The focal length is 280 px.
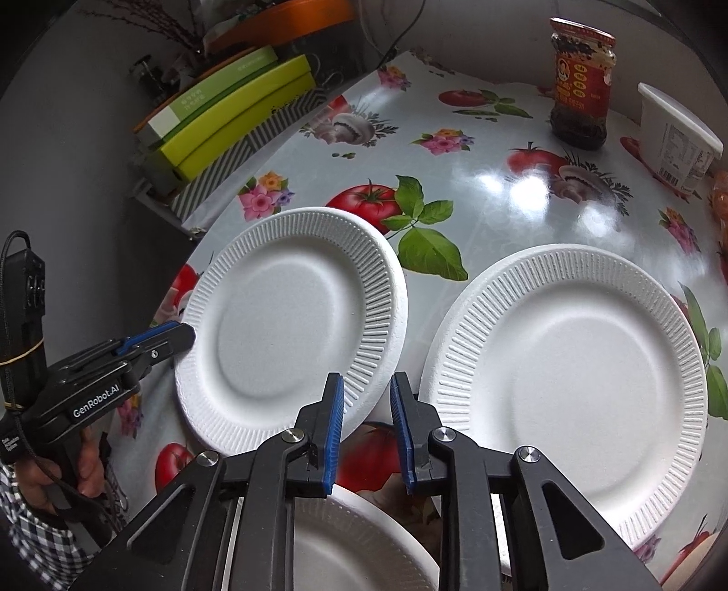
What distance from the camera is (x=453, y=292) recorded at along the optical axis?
15.3cm

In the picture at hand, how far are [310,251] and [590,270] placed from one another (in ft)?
0.581

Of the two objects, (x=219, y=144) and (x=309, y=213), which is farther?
(x=219, y=144)

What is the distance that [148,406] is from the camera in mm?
184

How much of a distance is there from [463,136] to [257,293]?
0.238 metres

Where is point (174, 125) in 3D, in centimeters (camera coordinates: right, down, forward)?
(-26.1, -25.4, 25.8)

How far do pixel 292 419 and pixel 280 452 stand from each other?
0.237 ft

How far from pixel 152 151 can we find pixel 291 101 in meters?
0.239

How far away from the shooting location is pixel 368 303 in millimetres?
147

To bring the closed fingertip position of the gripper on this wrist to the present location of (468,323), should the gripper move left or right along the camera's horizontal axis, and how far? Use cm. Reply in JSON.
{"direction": "right", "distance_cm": 5.0}

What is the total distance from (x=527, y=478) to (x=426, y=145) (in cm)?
26.5

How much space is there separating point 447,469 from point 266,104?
466 mm

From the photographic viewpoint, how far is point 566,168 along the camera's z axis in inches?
6.74

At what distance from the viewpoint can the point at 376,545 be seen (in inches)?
3.49

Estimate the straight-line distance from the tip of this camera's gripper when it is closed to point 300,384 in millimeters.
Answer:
40

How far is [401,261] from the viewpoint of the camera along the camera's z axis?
0.567 ft

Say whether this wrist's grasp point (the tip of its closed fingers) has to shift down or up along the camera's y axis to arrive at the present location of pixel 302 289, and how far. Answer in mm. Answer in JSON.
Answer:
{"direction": "up", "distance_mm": 49}

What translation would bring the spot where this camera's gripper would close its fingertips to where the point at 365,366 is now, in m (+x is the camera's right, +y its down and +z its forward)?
(0.000, -0.009, 0.003)

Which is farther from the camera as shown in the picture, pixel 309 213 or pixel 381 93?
pixel 381 93

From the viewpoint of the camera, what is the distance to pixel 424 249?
0.172 metres

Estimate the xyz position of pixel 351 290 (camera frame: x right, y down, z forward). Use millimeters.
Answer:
(-6, -10, 158)

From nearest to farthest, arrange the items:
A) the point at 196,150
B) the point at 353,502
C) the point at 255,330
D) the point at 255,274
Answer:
the point at 353,502, the point at 255,330, the point at 255,274, the point at 196,150

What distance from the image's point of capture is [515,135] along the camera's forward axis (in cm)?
20.8

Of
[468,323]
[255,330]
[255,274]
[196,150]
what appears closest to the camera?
[468,323]

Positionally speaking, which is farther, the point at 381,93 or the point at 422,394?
the point at 381,93

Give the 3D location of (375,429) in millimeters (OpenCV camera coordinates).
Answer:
(6, 60, 130)

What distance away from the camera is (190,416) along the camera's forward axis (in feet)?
0.475
